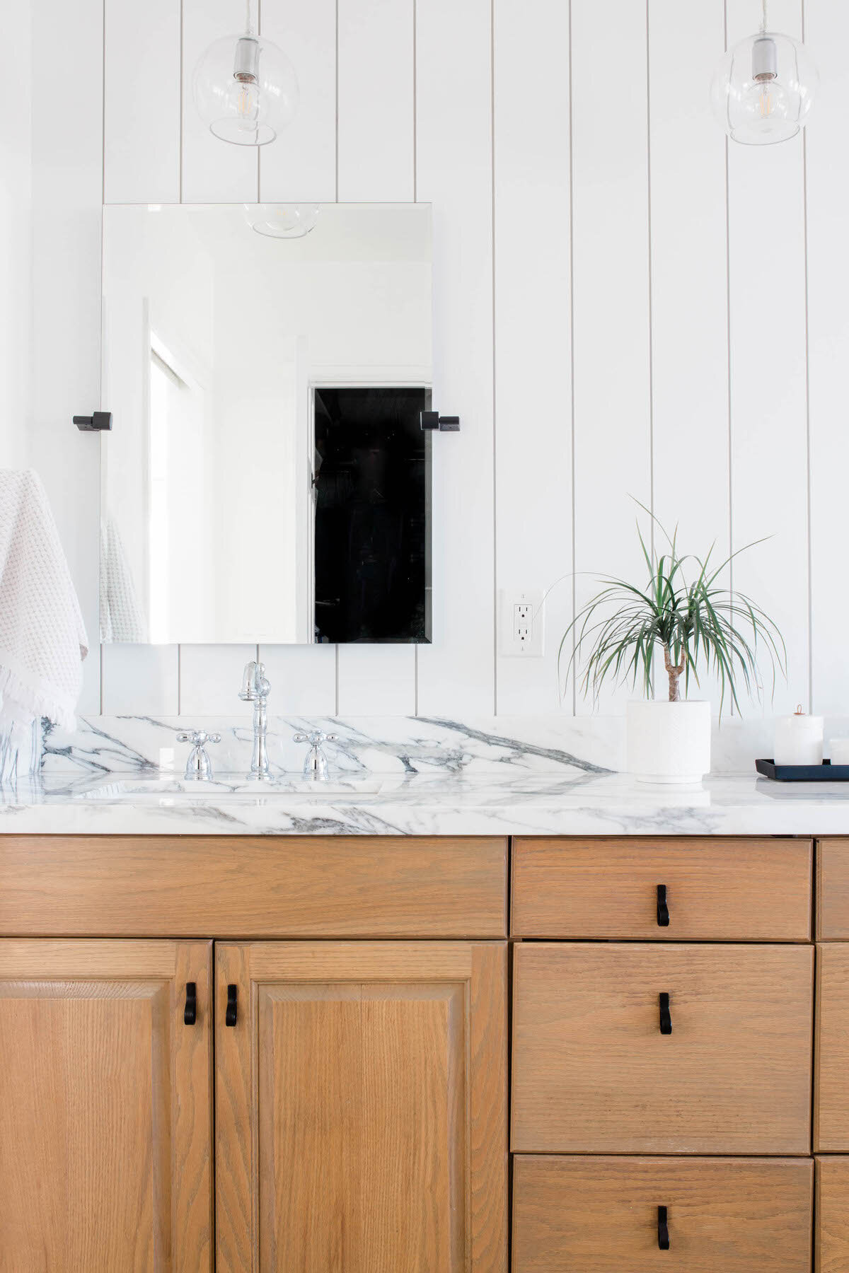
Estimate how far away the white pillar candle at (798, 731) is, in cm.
152.0
